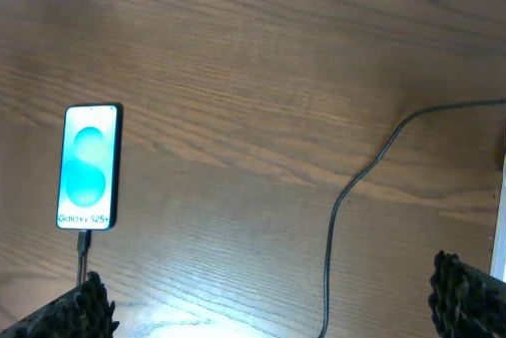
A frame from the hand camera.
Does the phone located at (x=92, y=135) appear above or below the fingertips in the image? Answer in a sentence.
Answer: The phone located at (x=92, y=135) appears above the fingertips in the image.
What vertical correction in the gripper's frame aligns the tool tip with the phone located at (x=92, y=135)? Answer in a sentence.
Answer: The up/down move of the end effector in its own frame that lines it up with the phone located at (x=92, y=135) is 4.9 centimetres down.
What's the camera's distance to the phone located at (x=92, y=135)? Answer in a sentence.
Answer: The distance between the lens and the phone is 41.0 centimetres.
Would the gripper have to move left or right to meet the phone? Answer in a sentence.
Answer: The phone lies to the gripper's left.
